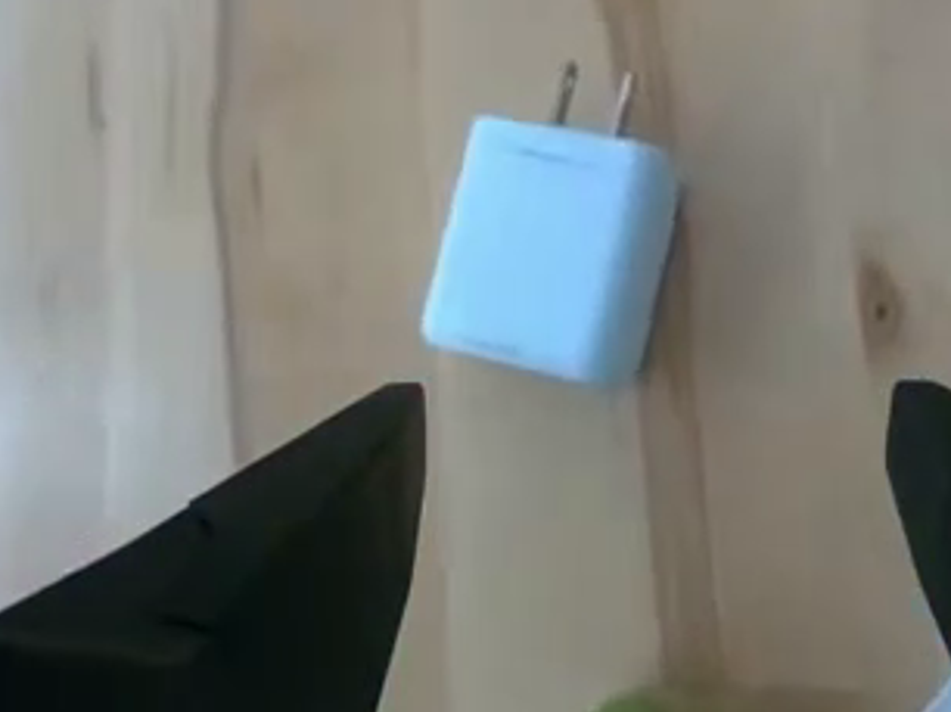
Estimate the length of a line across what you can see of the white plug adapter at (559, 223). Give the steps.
Real span ≈ 4.4 cm
Edge pixels: (524, 366), (583, 131)
Span in pixels = √((583 - 524)² + (366 - 131)²) = 242 px
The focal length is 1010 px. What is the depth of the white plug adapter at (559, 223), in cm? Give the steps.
Distance = focal length · real span / span in pixels = 1010 · 4.4 / 242 = 18.4 cm
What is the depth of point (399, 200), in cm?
22.5
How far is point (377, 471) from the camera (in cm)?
8.7
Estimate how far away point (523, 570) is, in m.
0.202
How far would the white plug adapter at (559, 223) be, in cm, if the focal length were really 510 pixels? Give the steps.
Distance = focal length · real span / span in pixels = 510 · 4.4 / 242 = 9.3 cm
